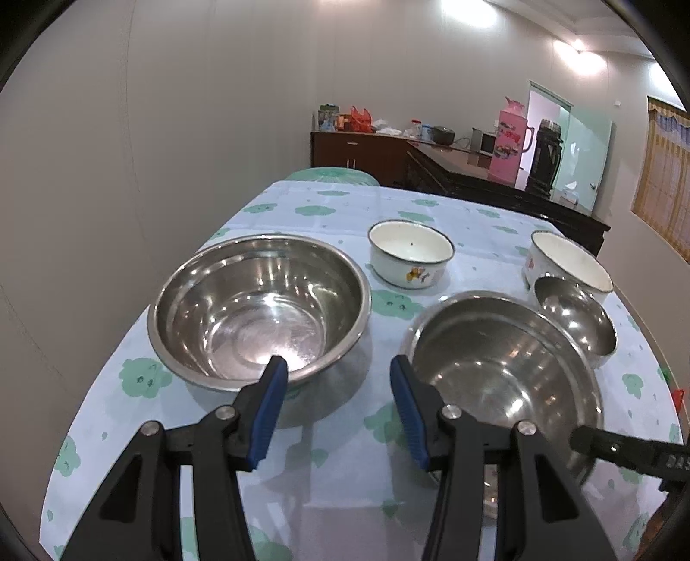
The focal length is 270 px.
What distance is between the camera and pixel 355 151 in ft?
7.731

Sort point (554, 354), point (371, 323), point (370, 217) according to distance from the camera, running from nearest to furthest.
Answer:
point (554, 354), point (371, 323), point (370, 217)

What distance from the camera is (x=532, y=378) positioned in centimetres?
14.8

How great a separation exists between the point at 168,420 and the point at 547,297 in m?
0.389

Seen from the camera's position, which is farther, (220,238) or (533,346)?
(220,238)

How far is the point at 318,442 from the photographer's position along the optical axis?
16.2 centimetres

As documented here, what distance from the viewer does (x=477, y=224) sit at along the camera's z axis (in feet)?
1.542

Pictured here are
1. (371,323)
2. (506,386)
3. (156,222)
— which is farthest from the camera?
(156,222)

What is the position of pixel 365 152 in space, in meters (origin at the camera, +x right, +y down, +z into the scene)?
(0.283, -1.429, 2.351)

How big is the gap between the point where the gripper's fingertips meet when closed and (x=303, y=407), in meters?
0.075

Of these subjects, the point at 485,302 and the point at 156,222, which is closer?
the point at 485,302

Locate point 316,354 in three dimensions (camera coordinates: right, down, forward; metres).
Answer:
(-0.017, 0.049, 0.216)

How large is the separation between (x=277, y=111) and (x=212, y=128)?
29.75 inches

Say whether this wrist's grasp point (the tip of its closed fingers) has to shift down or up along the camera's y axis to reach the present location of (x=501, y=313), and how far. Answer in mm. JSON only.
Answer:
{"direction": "up", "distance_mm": 21}

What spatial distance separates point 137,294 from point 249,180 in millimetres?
786

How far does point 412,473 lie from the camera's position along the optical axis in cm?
14.3

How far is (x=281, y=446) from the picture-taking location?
0.158m

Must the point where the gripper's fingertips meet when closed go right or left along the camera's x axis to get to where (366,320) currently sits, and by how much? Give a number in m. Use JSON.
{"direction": "right", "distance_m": 0.020}

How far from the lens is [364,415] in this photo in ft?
0.587

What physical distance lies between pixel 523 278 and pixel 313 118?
2651 millimetres

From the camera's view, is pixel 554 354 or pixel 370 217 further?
pixel 370 217

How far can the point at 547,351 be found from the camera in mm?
139

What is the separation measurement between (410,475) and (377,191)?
56.3 cm

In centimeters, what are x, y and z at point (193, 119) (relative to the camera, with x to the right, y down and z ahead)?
(-42.8, -52.3, 56.8)

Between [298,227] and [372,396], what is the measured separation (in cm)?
29.1

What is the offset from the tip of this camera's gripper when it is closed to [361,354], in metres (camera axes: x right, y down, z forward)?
(0.021, 0.016, 0.093)

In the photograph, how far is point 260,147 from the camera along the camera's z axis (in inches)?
44.48
